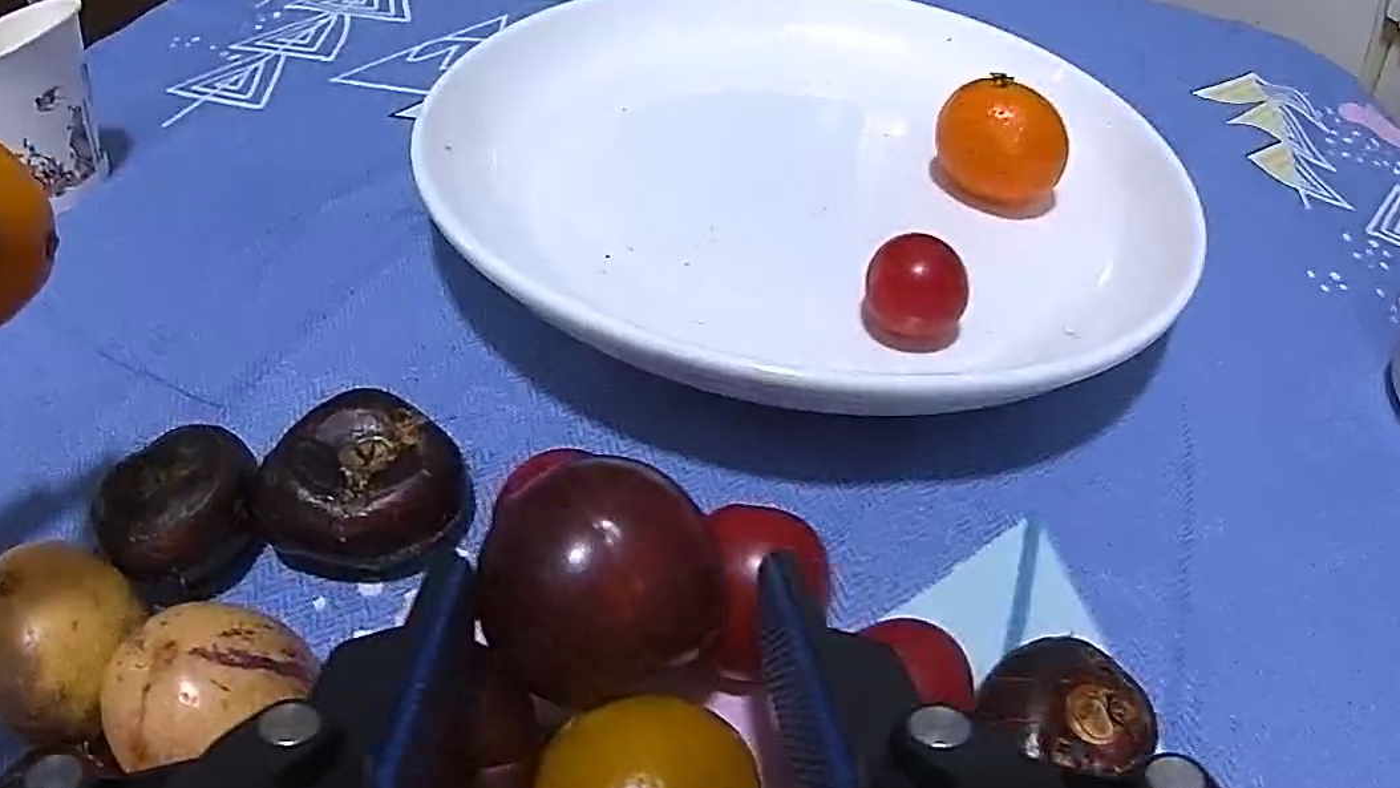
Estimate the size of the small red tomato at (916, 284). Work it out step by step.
Real size ≈ 2.8 cm
Endpoints: (911, 344), (922, 234)
Size in the image = sqrt((922 - 911)^2 + (344 - 234)^2) = 111 px
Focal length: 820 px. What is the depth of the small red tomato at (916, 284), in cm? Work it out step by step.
Depth = focal length * real size / size in the image = 820 * 2.8 / 111 = 20.7 cm
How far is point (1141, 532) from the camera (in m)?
0.171
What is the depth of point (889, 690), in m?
0.087
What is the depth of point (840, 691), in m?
0.088
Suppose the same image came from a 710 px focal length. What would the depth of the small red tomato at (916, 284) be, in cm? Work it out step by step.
Depth = focal length * real size / size in the image = 710 * 2.8 / 111 = 17.9 cm
